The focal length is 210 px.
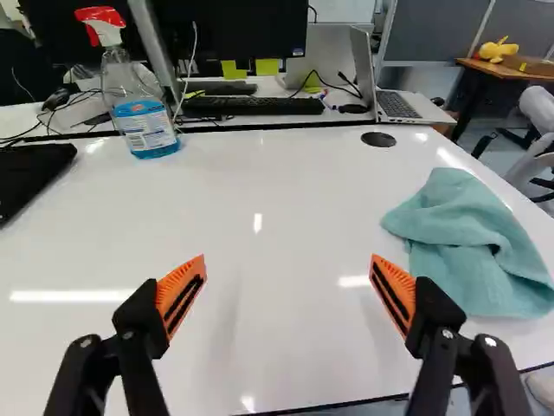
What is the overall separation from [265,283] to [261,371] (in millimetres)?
89

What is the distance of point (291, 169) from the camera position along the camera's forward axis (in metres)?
0.45

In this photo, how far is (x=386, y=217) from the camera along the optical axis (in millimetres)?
334

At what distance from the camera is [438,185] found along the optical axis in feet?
1.04

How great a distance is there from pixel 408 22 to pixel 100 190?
2.35 meters

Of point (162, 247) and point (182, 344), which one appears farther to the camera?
point (162, 247)

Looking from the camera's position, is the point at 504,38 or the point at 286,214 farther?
the point at 504,38

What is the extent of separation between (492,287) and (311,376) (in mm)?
217

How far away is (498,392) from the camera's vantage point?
78 mm

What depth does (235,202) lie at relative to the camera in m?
0.37

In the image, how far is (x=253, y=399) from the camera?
0.18 metres

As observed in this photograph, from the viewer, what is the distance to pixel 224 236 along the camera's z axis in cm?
31.1

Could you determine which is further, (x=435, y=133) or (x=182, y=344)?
(x=435, y=133)

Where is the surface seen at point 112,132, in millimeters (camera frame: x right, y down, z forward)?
(-474, -229, 557)

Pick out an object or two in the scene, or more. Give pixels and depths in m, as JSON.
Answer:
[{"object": "spray bottle", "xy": [138, 96], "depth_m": 0.394}, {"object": "green towel", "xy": [472, 247], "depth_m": 0.241}, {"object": "keyboard", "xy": [251, 106], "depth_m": 0.644}, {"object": "white table", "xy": [260, 260], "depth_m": 0.281}]

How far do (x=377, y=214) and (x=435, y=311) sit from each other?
10.19 inches

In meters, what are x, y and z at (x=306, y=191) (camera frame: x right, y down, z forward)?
(0.042, -0.047, 0.394)

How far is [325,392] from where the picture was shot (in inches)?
7.25
